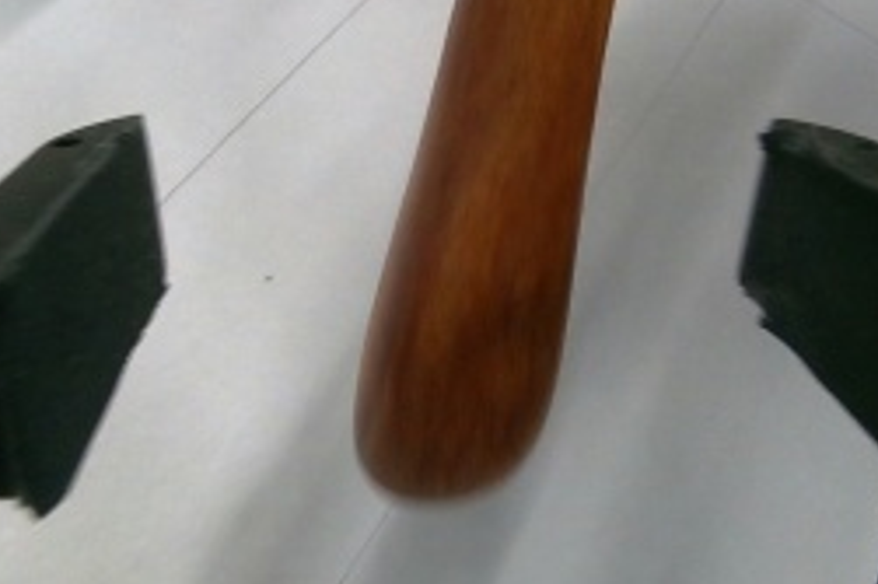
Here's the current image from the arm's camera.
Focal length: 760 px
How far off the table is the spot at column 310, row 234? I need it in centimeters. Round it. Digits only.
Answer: 0
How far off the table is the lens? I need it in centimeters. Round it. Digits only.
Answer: 18
